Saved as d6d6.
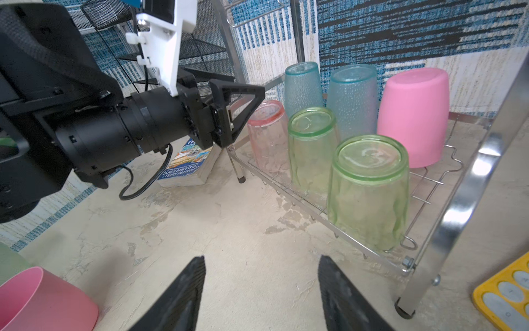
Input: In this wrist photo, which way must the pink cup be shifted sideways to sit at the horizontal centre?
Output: left
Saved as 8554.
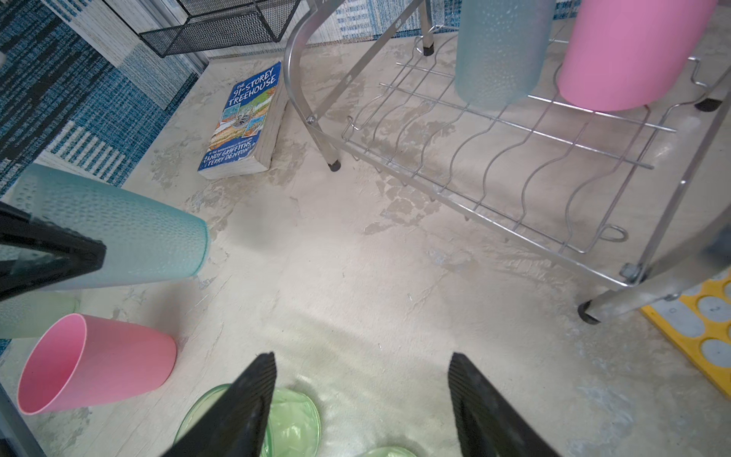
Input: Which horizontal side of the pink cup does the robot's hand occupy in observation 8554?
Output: right
